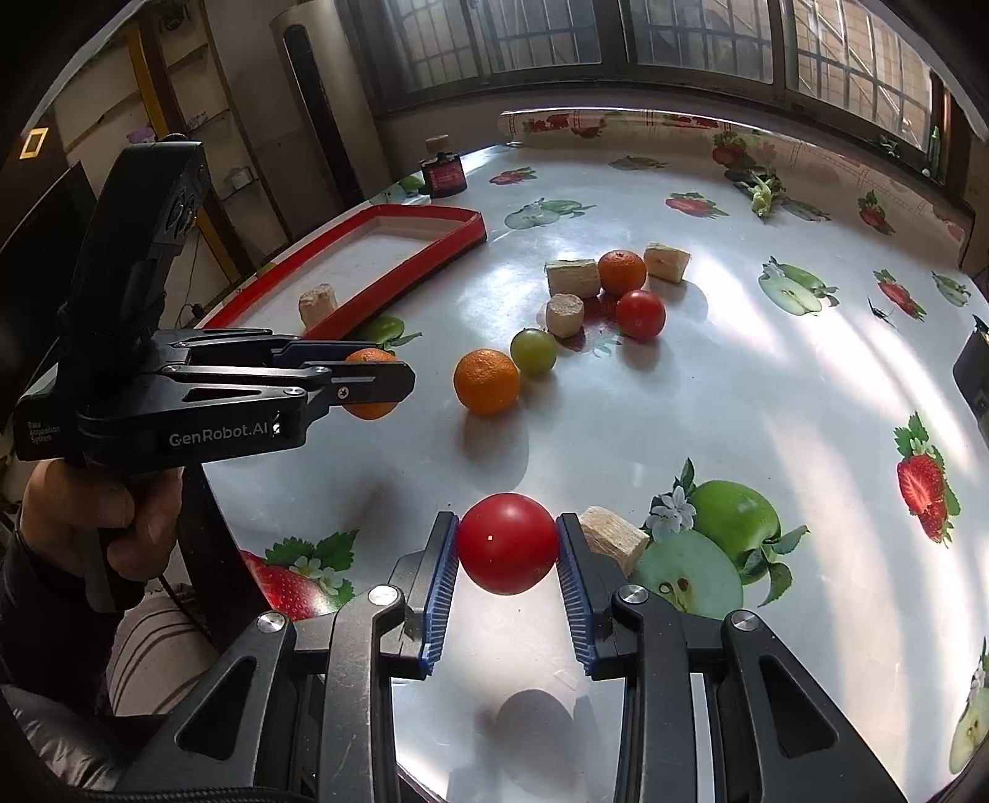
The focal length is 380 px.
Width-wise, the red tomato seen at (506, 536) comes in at 3.0cm.
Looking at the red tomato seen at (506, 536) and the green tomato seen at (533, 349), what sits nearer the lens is the red tomato.
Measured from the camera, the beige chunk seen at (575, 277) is 24.3cm away.
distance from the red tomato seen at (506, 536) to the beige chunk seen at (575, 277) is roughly 19.8cm
